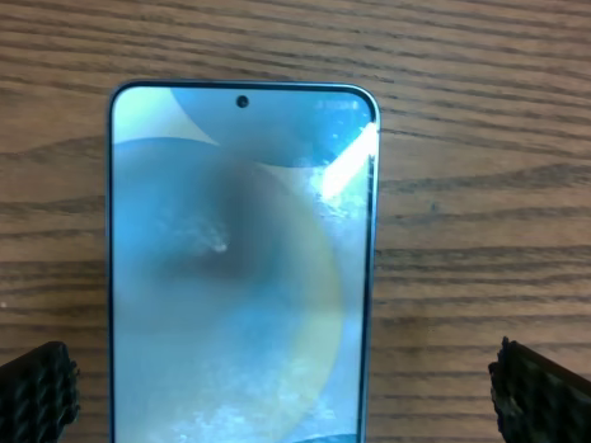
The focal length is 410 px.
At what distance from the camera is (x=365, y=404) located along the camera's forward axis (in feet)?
0.40

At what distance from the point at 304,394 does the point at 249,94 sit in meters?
0.09

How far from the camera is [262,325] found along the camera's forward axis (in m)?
0.12

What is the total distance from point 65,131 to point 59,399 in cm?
7.5

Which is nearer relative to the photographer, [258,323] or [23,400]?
[23,400]

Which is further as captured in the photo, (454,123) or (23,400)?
(454,123)

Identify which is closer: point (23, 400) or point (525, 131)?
point (23, 400)

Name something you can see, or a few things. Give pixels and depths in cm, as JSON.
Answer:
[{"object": "phone", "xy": [240, 272], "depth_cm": 11.6}]

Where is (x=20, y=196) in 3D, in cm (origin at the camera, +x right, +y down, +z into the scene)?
(-8.2, -0.8, 11.8)

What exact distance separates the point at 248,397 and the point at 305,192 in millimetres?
61

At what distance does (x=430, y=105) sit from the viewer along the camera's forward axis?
12.5cm

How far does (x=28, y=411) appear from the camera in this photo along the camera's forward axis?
2.98 inches

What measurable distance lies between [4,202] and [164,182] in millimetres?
52

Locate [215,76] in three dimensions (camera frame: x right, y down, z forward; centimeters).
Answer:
(-2.4, -4.3, 12.0)

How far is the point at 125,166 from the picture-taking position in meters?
0.11

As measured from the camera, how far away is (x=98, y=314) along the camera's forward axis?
0.12m

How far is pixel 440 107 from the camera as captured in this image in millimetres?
126

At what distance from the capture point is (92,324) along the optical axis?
0.12 m
